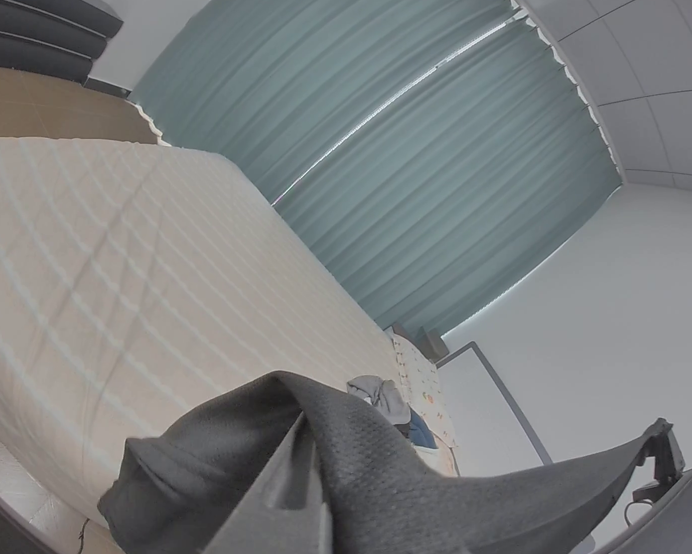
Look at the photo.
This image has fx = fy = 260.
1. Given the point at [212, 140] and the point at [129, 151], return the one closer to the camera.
the point at [129, 151]
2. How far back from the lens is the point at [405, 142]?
1.64 meters
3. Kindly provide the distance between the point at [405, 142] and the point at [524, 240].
1.20 meters
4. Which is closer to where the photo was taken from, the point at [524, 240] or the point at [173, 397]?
the point at [173, 397]
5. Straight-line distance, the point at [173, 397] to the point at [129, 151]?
0.75 meters
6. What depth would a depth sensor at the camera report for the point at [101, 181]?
0.45 meters
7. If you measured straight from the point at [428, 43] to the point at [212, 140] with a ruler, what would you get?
1.71 meters
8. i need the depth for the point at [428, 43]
1.39 meters
